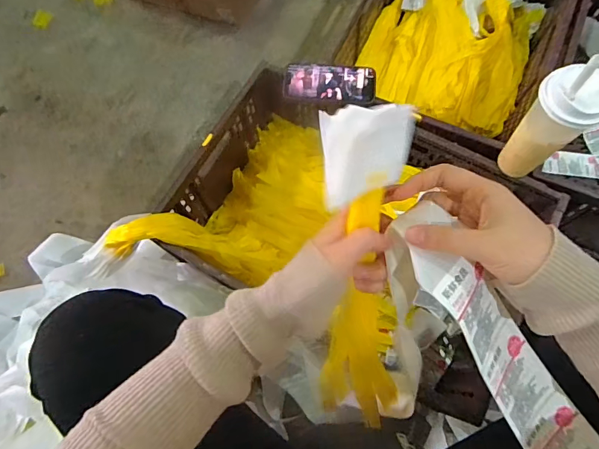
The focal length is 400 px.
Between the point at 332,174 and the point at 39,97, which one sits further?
the point at 39,97

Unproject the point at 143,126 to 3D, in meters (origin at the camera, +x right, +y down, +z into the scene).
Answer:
(-0.383, -0.242, 0.998)

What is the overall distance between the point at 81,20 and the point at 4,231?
2.006ft

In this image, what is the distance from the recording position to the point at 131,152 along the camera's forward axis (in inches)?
38.49

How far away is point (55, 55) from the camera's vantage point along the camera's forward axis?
3.585 ft

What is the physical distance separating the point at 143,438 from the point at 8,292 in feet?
2.564

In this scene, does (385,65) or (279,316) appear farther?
(385,65)

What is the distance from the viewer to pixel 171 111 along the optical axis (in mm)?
1017

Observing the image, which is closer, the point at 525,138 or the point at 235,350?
the point at 235,350

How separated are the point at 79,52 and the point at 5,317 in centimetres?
69.7

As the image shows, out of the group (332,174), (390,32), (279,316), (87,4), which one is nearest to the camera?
(332,174)

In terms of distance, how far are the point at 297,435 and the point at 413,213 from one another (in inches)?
24.41

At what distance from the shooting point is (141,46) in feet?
3.556

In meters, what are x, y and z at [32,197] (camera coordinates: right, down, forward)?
(-0.622, -0.062, 0.948)

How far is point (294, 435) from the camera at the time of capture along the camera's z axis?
2.502 ft

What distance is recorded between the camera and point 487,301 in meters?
0.308

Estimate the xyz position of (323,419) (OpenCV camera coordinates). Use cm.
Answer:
(4.4, 34.8, 71.2)

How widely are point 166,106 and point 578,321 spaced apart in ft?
3.238

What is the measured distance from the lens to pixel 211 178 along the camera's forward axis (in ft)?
2.652

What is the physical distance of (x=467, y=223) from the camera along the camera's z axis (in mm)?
303

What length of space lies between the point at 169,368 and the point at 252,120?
24.50 inches

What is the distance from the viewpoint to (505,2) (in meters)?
0.942

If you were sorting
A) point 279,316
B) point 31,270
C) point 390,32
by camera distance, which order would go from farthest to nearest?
1. point 390,32
2. point 31,270
3. point 279,316
